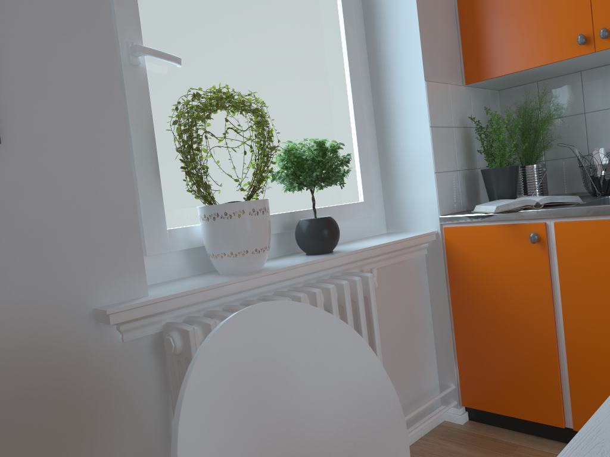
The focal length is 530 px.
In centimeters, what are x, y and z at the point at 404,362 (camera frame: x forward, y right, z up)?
(208, 46, -55)

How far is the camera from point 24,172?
1144 mm

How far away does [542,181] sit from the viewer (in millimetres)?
2332

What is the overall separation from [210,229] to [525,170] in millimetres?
1533

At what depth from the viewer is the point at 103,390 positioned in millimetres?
1243

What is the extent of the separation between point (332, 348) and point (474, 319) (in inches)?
58.5

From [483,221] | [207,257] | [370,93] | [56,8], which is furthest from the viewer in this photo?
[370,93]

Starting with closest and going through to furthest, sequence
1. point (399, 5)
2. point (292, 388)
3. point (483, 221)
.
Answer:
point (292, 388) → point (483, 221) → point (399, 5)

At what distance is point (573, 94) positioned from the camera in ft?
7.72

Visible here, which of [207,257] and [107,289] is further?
[207,257]

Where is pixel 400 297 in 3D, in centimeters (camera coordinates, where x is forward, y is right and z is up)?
(208, 44, -29)

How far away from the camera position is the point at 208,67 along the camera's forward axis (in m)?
1.70

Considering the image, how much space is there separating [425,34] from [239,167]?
3.29 feet

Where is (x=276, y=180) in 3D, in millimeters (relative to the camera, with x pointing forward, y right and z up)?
(1855, -46, 148)

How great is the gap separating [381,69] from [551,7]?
2.24 feet

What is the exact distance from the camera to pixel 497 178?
2158 mm

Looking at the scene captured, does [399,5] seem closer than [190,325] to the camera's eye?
No

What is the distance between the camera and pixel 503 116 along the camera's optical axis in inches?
94.4

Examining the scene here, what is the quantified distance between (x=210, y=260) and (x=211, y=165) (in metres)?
0.31

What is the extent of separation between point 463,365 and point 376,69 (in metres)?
1.30

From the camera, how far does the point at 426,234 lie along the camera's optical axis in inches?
83.1

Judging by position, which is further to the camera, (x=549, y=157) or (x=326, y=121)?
(x=549, y=157)

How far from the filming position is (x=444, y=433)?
2.11m
